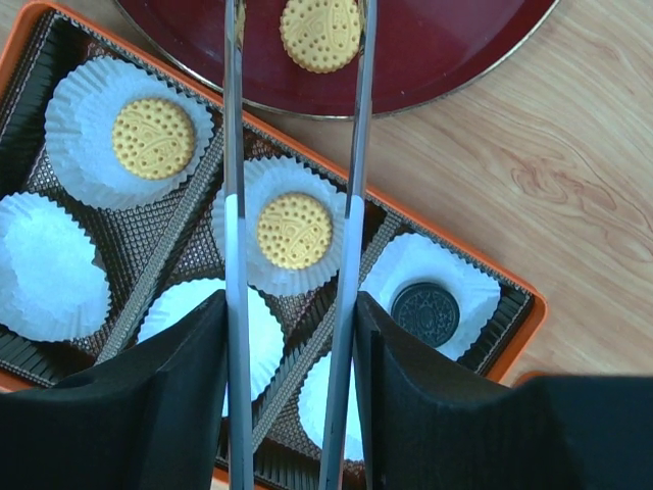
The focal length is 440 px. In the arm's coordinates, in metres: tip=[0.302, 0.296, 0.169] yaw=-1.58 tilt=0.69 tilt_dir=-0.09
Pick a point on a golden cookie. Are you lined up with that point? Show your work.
Golden cookie: pixel (294, 222)
Where the gripper would land, going straight down: (287, 236)
Offset right in the picture ≈ 0.004 m
Offset up in the picture ≈ 0.009 m
Picture right, in the arm's axes = (cos(yaw), sin(yaw)) = (cos(-1.58), sin(-1.58)) = (-0.009, -1.000)
Picture up, in the arm's axes = (-sin(yaw), cos(yaw)) = (1.000, -0.009)
Move = offset right × picture right + offset up × picture up = 0.004 × (-0.009, -1.000) + 0.009 × (1.000, -0.009) = (0.009, -0.004) m
Target = tip + move = (0.302, 0.296) + (0.009, -0.004) = (0.311, 0.292) m
Distance to move = √(0.009² + (-0.004)²) = 0.010 m
Lined up (within 0.02 m)? 0.010 < 0.02, so yes
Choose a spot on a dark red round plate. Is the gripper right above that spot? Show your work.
Dark red round plate: pixel (445, 38)
Where the gripper would land, going straight down: (287, 236)
Offset right in the picture ≈ 0.099 m
Offset up in the picture ≈ 0.122 m
Picture right, in the arm's axes = (cos(yaw), sin(yaw)) = (cos(-1.58), sin(-1.58)) = (-0.009, -1.000)
Picture up, in the arm's axes = (-sin(yaw), cos(yaw)) = (1.000, -0.009)
Move = offset right × picture right + offset up × picture up = 0.099 × (-0.009, -1.000) + 0.122 × (1.000, -0.009) = (0.121, -0.100) m
Target = tip + move = (0.302, 0.296) + (0.121, -0.100) = (0.423, 0.196) m
Distance to move = √(0.121² + (-0.100)²) = 0.157 m
Lined up (within 0.02 m)? 0.157 ≥ 0.02, so no
